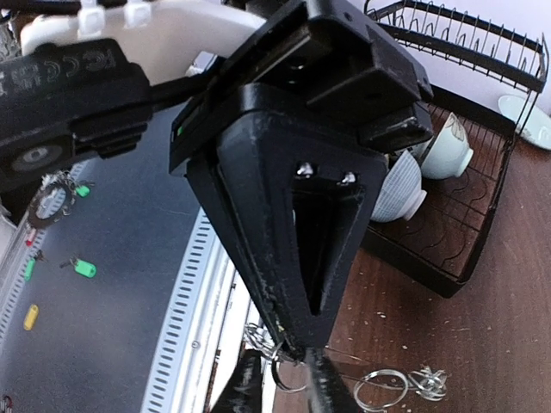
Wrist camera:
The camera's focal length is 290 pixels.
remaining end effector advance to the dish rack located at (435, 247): 252 millimeters
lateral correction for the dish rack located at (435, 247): right
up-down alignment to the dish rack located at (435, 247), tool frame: down by 115 millimeters
